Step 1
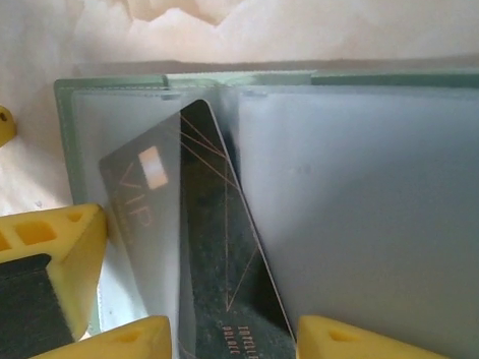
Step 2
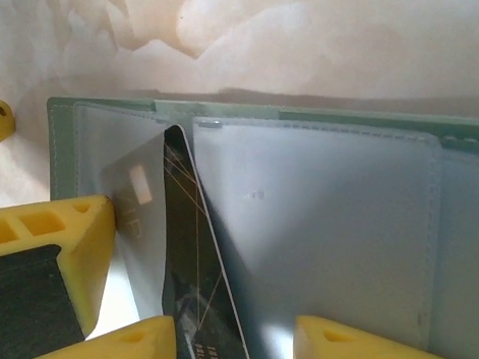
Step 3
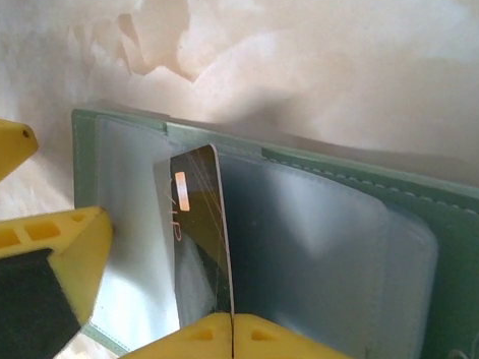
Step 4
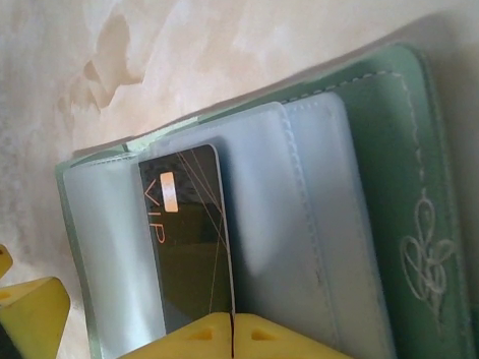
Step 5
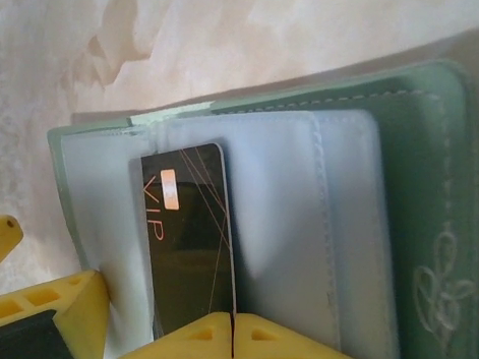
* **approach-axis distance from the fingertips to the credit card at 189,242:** 23 millimeters.
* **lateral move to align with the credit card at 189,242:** 12 millimeters left.
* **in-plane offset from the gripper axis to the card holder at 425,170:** 30 millimeters right, then 47 millimeters up.
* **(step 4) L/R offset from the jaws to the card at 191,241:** 12 millimeters left.
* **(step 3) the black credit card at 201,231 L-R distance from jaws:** 9 millimeters left.
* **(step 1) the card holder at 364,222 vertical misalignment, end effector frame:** 28 millimeters up.
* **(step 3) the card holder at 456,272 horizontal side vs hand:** Right.
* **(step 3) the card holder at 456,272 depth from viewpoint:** 75 millimeters.
